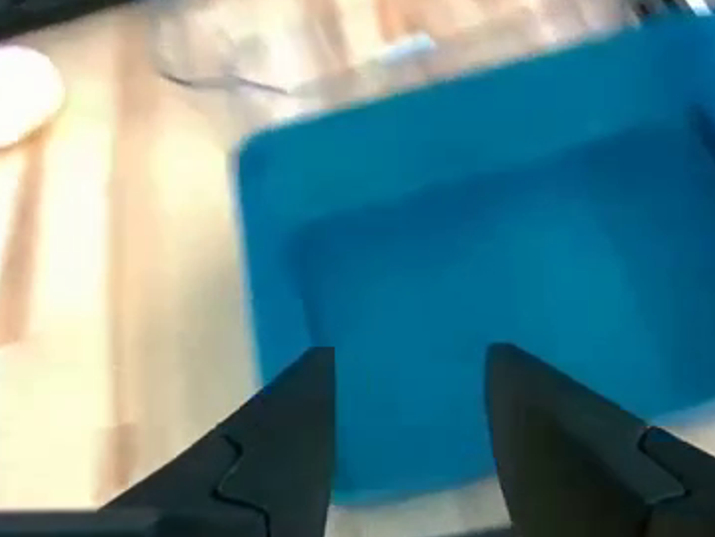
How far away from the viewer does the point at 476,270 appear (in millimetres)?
340

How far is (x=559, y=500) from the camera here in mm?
77

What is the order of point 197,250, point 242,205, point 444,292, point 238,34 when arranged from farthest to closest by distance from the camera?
point 238,34
point 197,250
point 444,292
point 242,205

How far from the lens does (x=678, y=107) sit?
354 millimetres

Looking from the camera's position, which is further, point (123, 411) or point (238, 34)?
point (238, 34)

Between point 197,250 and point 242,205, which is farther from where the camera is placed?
point 197,250

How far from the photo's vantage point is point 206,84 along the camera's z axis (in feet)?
1.47

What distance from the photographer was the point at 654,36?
12.48 inches

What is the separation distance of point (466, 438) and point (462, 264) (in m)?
0.09

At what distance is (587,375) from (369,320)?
11.1 cm

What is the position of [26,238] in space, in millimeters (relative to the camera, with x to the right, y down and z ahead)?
(-212, -19, 412)

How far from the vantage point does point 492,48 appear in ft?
1.36

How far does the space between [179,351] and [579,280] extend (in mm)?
215

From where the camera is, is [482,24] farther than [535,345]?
Yes

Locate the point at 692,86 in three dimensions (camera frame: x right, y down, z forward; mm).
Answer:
(180, -98, 342)

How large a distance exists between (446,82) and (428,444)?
175 millimetres

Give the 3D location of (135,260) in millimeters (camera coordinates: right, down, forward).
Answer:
(-133, -5, 387)

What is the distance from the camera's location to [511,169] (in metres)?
0.37

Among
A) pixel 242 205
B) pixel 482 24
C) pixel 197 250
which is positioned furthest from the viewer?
pixel 482 24

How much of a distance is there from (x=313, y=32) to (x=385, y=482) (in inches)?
12.27

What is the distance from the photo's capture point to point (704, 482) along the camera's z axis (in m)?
0.06

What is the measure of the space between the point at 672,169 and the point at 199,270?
269 millimetres

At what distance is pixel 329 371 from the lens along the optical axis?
0.09 meters
